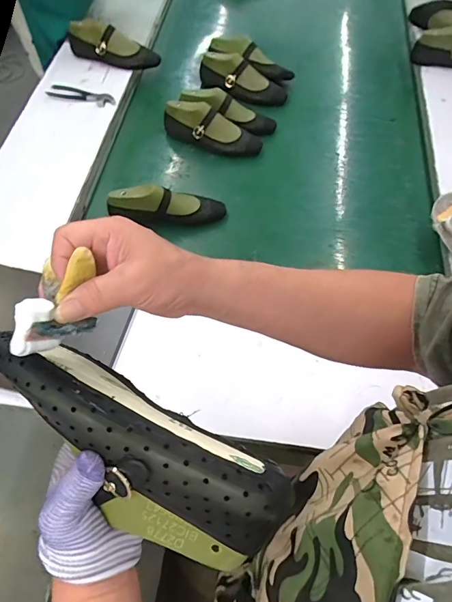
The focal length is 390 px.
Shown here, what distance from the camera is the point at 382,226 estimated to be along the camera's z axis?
3.049 ft

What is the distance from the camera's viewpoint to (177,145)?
1083 millimetres

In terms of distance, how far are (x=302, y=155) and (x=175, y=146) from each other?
0.35m

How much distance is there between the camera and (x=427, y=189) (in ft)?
3.29

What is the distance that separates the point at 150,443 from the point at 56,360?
0.343 feet

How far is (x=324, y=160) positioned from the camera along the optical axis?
1035mm

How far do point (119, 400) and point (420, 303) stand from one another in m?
0.28

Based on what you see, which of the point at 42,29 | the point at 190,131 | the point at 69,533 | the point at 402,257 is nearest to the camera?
the point at 69,533

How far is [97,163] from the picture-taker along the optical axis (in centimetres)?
100.9

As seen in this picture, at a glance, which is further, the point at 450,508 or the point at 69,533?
the point at 69,533

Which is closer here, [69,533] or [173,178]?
[69,533]

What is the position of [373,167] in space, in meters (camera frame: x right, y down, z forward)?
(0.382, -0.346, 1.024)

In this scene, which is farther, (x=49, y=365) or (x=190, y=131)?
(x=190, y=131)

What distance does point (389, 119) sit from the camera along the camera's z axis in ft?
3.57

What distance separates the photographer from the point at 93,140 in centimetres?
101.0

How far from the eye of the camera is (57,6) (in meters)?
1.22

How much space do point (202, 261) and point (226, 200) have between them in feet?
2.24

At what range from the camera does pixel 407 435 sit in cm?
28.0

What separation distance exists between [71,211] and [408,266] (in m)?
0.79

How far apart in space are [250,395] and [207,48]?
3.570ft

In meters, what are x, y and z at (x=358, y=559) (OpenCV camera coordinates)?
(0.076, 0.148, 0.226)

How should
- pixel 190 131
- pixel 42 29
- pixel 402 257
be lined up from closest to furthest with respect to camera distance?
1. pixel 402 257
2. pixel 190 131
3. pixel 42 29

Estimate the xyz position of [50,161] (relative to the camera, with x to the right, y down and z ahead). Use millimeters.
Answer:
(-446, -356, 1004)
